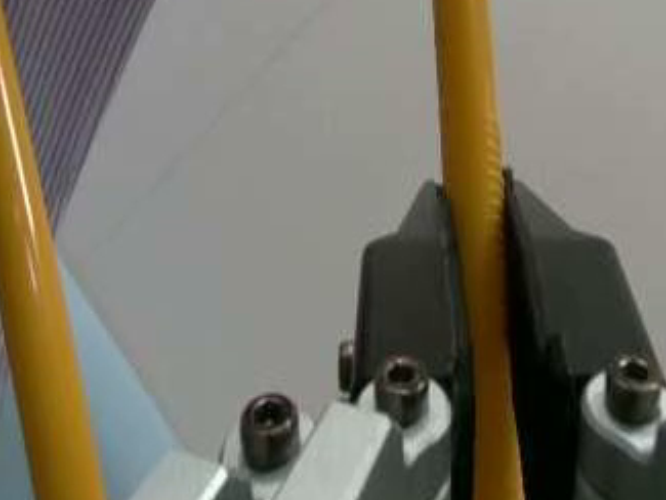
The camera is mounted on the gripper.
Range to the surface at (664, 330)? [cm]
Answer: About 61.4 centimetres.
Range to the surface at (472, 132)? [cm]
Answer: About 12.2 centimetres.
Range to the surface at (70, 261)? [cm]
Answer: About 69.6 centimetres.
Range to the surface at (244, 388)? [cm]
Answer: About 65.6 centimetres.
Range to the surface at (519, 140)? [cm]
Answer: About 65.1 centimetres.
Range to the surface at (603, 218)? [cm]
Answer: About 63.5 centimetres.
